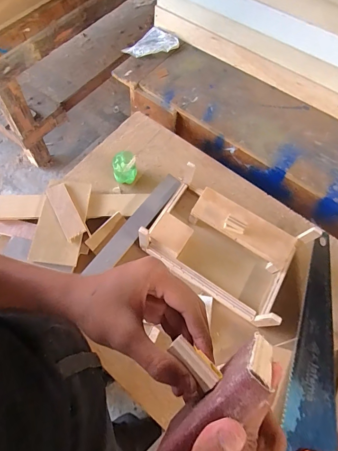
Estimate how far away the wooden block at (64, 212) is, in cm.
70.2
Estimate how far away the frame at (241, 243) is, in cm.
65.9
